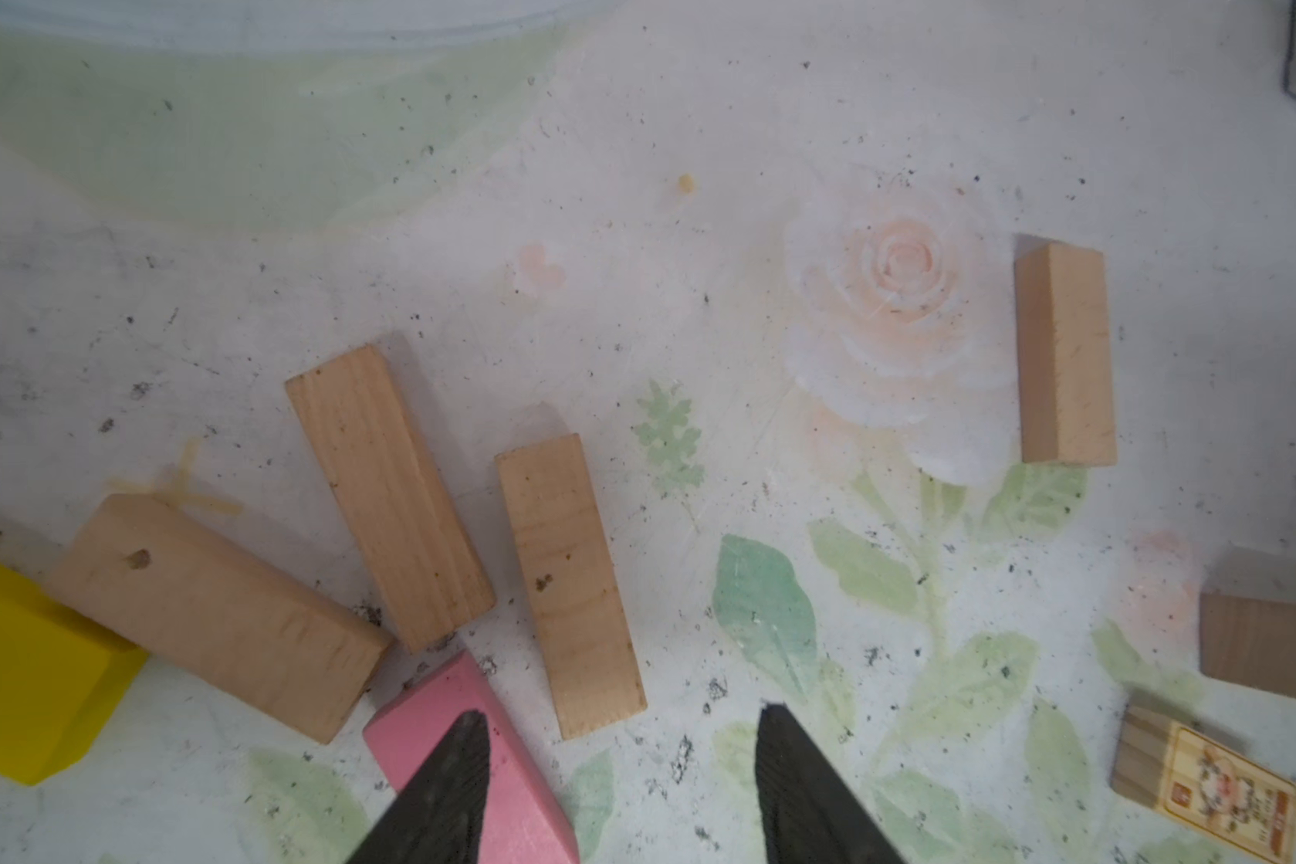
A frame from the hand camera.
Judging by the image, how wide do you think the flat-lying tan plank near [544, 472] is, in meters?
Side to side, the width of the flat-lying tan plank near [544, 472] is about 0.024 meters.
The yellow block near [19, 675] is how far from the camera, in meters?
From the viewpoint of this photo, the yellow block near [19, 675] is 0.120 meters away.
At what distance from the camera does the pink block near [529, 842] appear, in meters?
The pink block near [529, 842] appears at a camera distance of 0.136 meters.
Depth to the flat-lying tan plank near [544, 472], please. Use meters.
The flat-lying tan plank near [544, 472] sits 0.147 meters from the camera.
